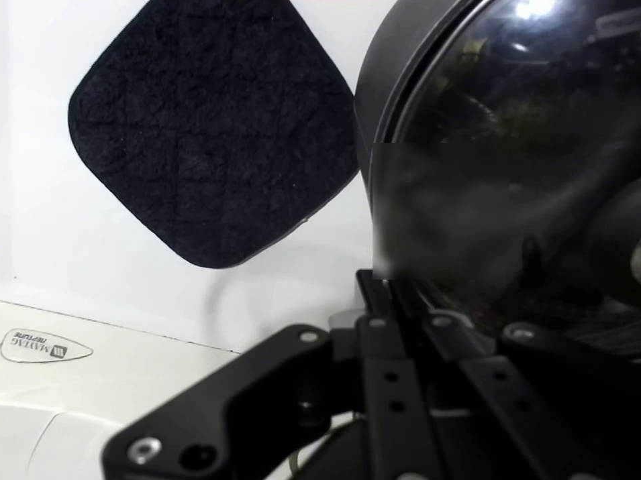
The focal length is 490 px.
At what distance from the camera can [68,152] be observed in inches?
12.50

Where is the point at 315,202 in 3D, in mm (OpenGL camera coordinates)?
(-3, 26, -334)

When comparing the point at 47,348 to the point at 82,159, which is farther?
the point at 47,348

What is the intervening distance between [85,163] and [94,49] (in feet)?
0.233

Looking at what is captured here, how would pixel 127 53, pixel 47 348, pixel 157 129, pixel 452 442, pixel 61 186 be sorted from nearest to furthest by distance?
pixel 452 442 → pixel 127 53 → pixel 157 129 → pixel 61 186 → pixel 47 348

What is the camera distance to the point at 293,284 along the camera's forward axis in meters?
0.380

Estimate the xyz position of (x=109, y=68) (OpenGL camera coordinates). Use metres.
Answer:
(-0.123, 0.100, -0.282)

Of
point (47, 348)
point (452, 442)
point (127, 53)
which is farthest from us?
point (47, 348)

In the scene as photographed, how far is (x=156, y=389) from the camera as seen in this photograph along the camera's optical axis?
37.7cm

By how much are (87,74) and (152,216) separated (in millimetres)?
97

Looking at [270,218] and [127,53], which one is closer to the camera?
[127,53]

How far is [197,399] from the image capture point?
0.096 meters

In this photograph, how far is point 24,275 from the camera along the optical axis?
0.368 m

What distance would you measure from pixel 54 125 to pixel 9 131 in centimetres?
3.1

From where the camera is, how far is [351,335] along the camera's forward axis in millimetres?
130

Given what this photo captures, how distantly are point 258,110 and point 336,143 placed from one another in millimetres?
53

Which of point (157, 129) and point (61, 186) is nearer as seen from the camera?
point (157, 129)

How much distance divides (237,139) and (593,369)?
9.62 inches

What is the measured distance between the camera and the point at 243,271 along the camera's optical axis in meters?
0.372

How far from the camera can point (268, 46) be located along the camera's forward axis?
28.1cm

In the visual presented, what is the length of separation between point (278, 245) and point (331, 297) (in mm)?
63

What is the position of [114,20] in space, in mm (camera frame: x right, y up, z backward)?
(-118, 126, -277)

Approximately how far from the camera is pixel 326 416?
0.124 meters
